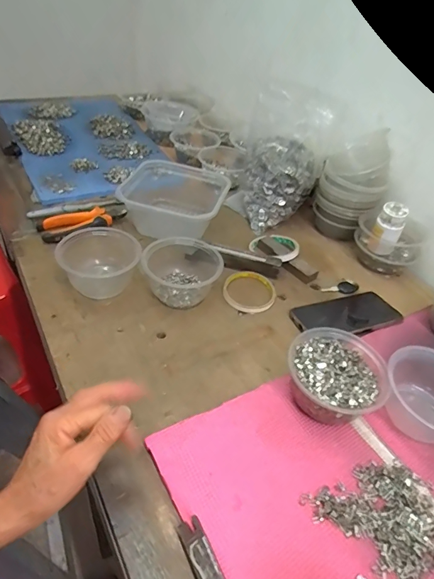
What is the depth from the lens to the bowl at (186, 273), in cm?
60.9
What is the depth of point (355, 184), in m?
0.694
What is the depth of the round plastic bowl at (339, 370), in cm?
48.0
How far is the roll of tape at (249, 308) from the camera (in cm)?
64.1
